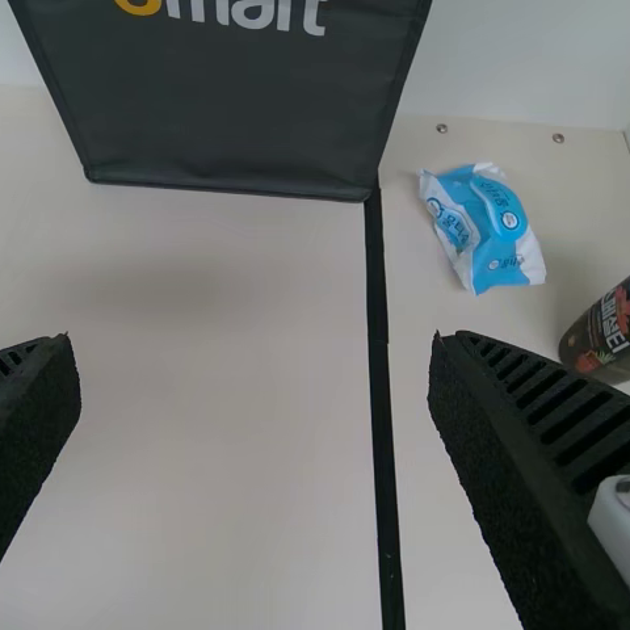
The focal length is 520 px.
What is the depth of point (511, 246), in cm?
46.6
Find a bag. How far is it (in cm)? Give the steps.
Pixel: (268, 97)
Edges: (54, 100), (398, 100)
Apparent size = 398 - 54 = 344 px
Actual size ~ 29.3 cm
Distance from the camera = focal length * actual size / apparent size = 520 * 29.3 / 344 = 44.3 cm
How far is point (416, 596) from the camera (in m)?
0.386
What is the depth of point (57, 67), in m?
0.408
